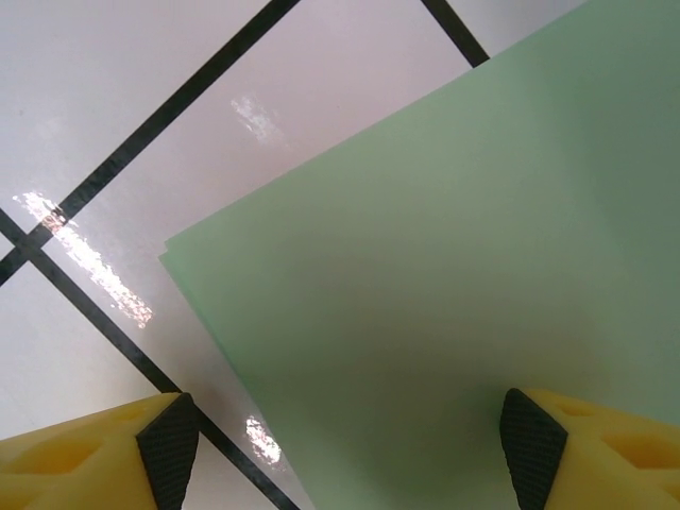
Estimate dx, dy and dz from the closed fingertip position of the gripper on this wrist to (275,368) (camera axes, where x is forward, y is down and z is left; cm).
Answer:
(0.4, -0.9, 1.7)

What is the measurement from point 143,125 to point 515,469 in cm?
10.7

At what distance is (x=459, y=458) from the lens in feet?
0.333

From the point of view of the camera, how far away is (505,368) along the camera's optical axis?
0.320ft

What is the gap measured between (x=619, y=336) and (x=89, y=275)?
12.2cm

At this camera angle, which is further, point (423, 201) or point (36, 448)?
point (423, 201)

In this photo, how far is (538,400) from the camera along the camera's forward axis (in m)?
0.081

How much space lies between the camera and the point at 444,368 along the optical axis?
98mm

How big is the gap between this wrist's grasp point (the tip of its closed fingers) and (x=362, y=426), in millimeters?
9

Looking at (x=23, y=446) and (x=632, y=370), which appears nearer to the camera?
(x=23, y=446)

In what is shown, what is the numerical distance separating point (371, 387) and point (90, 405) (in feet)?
0.219

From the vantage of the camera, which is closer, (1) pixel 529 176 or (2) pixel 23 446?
(2) pixel 23 446

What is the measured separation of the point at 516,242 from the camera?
0.093 metres

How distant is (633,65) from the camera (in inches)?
3.42

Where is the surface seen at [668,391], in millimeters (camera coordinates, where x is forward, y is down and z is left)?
(99, 31, -78)

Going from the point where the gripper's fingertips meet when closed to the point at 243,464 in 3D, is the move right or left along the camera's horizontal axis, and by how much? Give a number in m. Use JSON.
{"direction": "left", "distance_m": 0.025}

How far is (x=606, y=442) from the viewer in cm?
6.9

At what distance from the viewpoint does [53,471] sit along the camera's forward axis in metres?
0.071

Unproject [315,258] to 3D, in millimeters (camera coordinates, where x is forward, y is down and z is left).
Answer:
(93, 0, 5)

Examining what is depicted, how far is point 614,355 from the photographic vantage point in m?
0.097

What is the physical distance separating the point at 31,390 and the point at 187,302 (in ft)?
0.144

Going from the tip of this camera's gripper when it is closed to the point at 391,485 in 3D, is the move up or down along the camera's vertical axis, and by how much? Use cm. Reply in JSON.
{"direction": "down", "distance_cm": 2.1}

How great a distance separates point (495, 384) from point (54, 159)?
0.111 meters

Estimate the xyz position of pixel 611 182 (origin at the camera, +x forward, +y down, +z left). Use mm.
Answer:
(91, -17, -59)

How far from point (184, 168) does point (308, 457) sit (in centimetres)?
7.3
